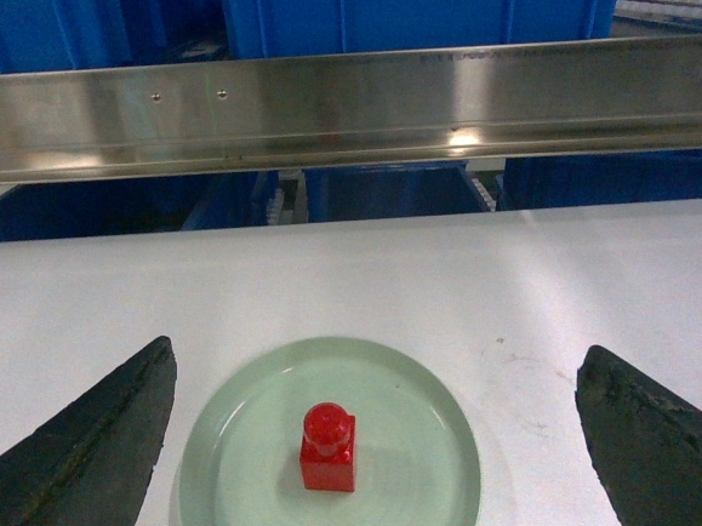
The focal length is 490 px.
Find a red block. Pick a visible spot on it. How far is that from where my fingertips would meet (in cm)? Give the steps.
Where the fingertips would meet: pixel (373, 355), depth ~ 10.1 cm
Red block: pixel (326, 446), depth ~ 27.1 cm
Ahead = object depth - fingertip depth = 27.1 - 10.1 = 17.0 cm
Right of the fingertips ~ -1.1 cm
Down from the fingertips ~ 9.0 cm
Total distance = sqrt(ahead**2 + right**2 + down**2) = sqrt(17.0**2 + (-1.1)**2 + 9.0**2) = 19.3 cm
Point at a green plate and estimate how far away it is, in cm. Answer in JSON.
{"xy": [421, 429], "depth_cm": 32.4}
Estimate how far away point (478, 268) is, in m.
0.46
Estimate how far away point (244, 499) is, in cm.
29.4
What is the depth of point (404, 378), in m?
0.35
